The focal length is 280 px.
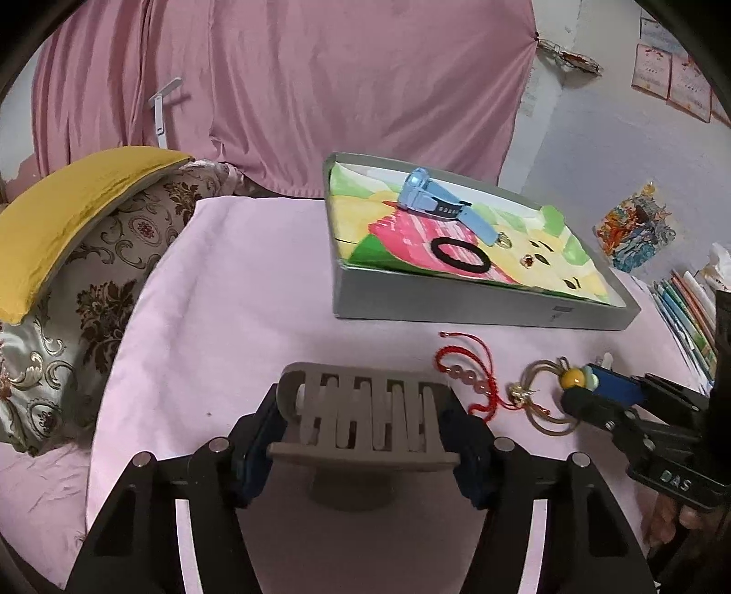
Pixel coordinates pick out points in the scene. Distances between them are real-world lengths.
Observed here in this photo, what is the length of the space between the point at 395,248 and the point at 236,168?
100.7cm

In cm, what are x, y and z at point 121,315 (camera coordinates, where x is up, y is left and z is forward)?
(0.5, 38.6, 33.1)

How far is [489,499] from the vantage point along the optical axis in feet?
0.188

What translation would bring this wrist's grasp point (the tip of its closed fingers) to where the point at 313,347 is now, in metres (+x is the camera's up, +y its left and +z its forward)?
(0.020, 0.025, 0.014)

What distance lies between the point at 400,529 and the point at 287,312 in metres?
0.126

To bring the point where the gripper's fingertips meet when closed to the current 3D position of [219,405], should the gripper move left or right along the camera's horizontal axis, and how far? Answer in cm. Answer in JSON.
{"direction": "left", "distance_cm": 6.4}

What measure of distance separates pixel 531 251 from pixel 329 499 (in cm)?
32.0

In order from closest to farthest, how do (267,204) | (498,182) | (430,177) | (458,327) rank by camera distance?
1. (458,327)
2. (267,204)
3. (430,177)
4. (498,182)

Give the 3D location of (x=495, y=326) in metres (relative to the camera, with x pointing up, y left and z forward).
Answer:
(-0.005, -0.094, 0.182)

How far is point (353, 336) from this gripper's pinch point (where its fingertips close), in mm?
34

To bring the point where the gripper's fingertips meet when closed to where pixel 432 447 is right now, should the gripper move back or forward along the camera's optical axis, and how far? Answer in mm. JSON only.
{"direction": "back", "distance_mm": 62}

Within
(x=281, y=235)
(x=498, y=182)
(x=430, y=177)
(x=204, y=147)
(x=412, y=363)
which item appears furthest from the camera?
(x=498, y=182)

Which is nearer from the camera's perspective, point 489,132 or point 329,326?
point 329,326

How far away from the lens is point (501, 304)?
0.160m

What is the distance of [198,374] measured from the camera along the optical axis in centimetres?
12.0

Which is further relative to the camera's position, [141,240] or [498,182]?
[498,182]

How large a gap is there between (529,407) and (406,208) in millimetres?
215

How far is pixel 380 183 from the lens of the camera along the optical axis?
317 mm

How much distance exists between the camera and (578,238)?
306 mm

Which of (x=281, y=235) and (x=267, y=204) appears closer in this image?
(x=281, y=235)

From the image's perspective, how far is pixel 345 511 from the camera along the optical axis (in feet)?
0.306

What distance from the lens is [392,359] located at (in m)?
0.148

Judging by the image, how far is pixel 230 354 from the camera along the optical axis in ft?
0.432

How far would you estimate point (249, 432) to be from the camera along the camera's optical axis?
74 millimetres

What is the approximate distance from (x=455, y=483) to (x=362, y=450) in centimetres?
7.4

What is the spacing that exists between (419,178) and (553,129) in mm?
1354

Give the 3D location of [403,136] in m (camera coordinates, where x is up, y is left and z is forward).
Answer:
(0.755, -0.174, 0.983)
